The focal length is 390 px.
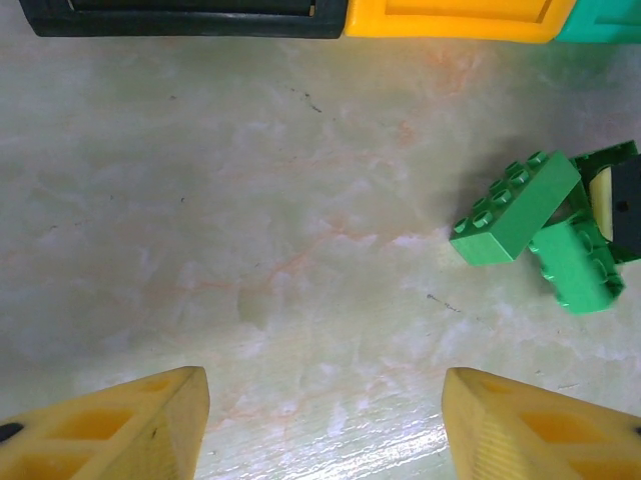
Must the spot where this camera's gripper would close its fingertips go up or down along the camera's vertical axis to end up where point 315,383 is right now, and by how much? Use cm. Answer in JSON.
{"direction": "down", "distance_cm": 3.6}

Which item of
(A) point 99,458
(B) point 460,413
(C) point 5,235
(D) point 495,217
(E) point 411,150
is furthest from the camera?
(E) point 411,150

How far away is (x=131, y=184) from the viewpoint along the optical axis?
168mm

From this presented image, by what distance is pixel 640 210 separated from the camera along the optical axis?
171mm

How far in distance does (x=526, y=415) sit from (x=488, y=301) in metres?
0.150

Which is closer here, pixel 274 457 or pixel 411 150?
pixel 274 457

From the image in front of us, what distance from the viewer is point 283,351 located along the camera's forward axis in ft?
0.580

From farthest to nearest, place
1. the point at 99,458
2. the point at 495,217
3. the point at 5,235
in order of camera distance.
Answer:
the point at 495,217 > the point at 5,235 > the point at 99,458

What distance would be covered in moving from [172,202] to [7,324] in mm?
77

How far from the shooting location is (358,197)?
0.645ft

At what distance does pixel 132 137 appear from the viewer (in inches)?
6.73

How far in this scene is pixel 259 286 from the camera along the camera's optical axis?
0.583ft

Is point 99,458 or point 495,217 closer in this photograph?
point 99,458

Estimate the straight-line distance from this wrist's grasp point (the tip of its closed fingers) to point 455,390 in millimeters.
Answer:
30

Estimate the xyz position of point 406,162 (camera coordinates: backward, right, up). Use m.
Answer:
(-0.207, 0.045, 0.041)

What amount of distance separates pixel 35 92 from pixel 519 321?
10.08 inches

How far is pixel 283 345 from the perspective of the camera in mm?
177

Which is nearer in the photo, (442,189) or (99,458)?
(99,458)

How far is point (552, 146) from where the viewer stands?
0.236 m

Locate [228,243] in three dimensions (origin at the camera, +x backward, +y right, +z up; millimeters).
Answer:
(-176, -41, -2)

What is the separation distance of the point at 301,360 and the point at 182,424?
103mm

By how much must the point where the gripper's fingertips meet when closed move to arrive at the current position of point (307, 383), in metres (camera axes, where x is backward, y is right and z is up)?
(-0.083, -0.007, -0.035)

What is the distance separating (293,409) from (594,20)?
0.248 meters

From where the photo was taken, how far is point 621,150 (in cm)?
21.2

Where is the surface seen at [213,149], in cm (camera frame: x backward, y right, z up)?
(-18.0, -4.9, 4.1)

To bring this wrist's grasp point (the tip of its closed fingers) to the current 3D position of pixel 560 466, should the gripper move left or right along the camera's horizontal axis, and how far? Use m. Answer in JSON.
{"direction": "right", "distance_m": 0.032}

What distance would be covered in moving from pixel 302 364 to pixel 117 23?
15.7cm
